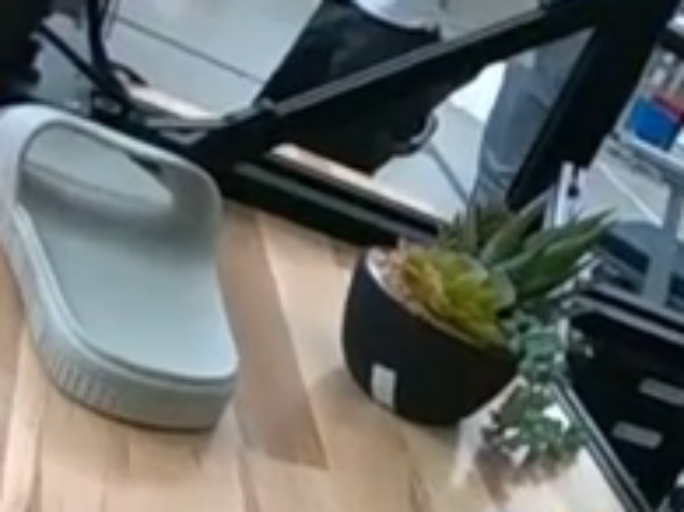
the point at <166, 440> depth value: 47.0 centimeters.
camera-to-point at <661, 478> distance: 92.5 centimeters.
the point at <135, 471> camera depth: 44.2 centimeters.
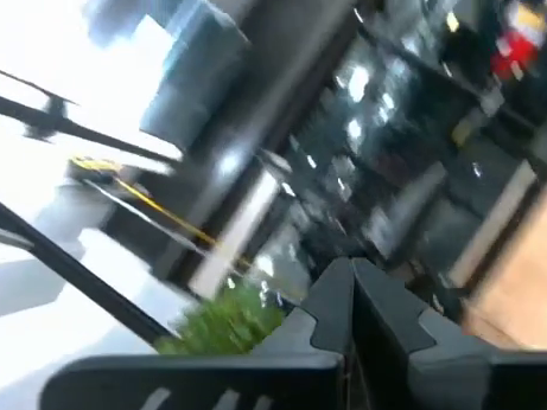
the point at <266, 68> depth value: 396.7 centimeters.
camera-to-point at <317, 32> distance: 389.3 centimeters.
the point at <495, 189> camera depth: 308.3 centimeters.
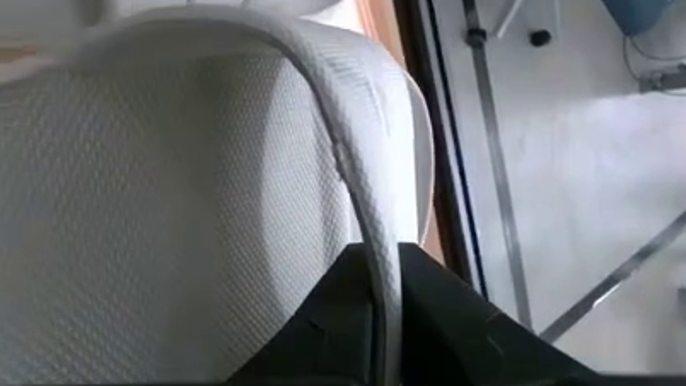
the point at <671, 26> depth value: 283.7 centimeters.
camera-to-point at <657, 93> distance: 293.2 centimeters.
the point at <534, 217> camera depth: 214.6 centimeters.
